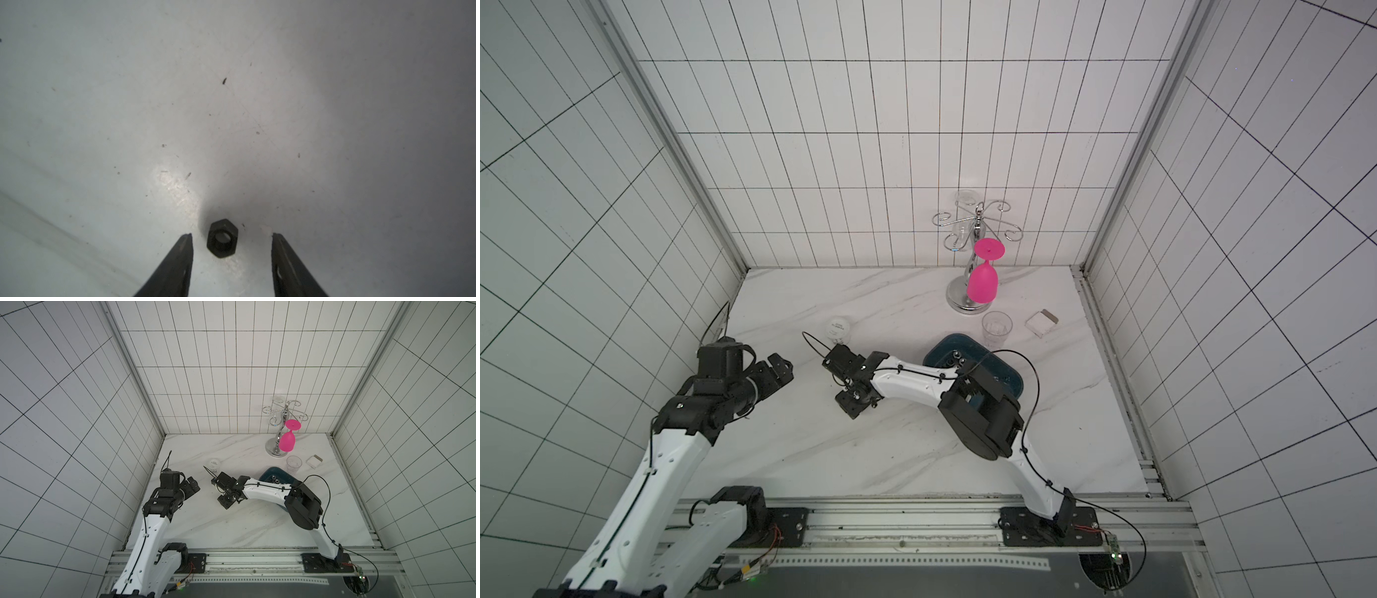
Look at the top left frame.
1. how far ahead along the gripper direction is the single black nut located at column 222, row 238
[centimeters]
0.7
